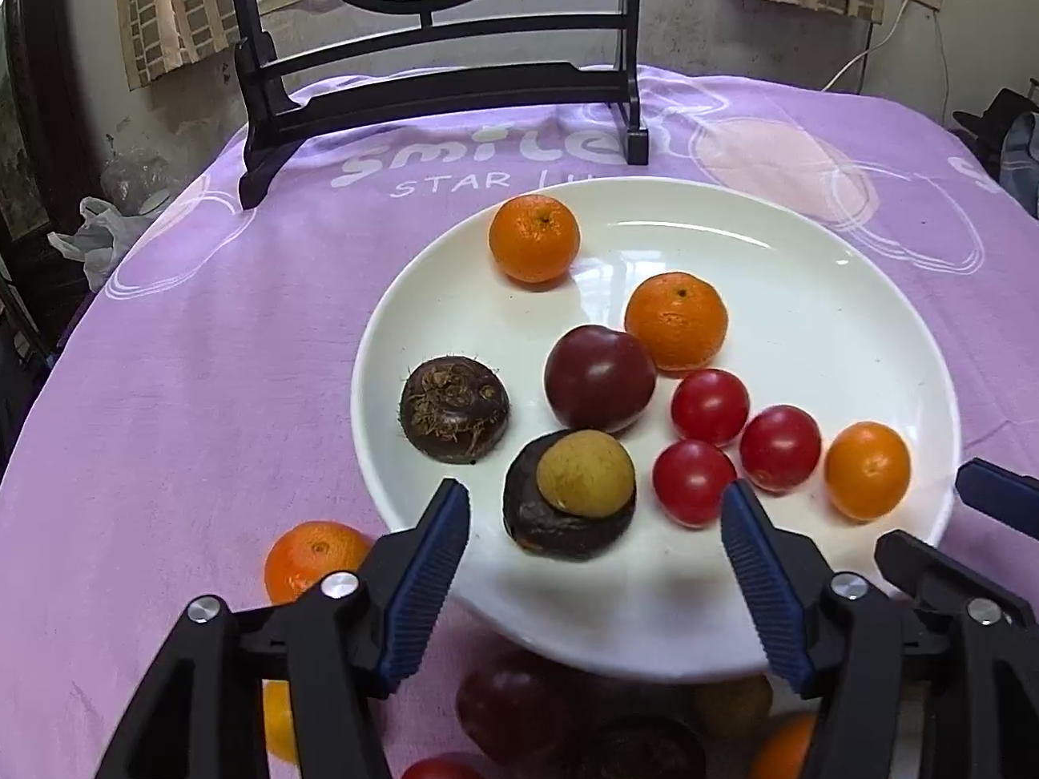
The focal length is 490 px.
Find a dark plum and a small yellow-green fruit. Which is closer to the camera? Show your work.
Dark plum: at (598, 377), depth ≈ 17.1 cm
Small yellow-green fruit: at (585, 473), depth ≈ 13.4 cm
Depths: 13.4 < 17.1
Answer: small yellow-green fruit
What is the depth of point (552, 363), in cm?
17.8
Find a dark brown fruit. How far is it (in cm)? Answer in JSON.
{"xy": [561, 519], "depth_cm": 14.7}
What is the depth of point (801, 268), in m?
0.252
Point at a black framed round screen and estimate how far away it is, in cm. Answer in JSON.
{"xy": [440, 80], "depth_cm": 36.5}
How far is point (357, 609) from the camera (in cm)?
7.0
